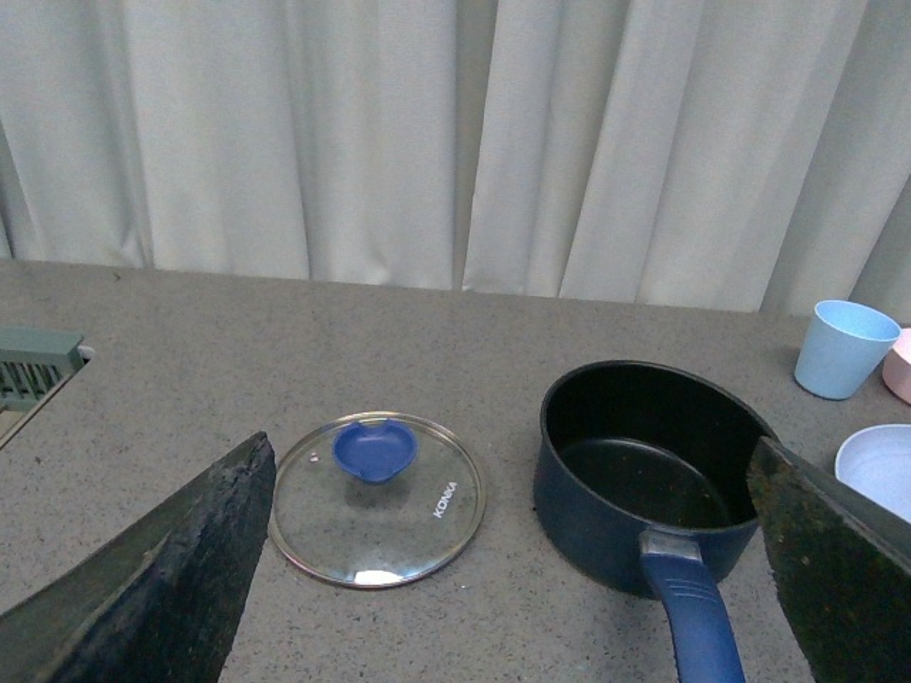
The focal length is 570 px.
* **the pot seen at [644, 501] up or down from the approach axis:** down
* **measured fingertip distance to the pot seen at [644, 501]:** 385 millimeters
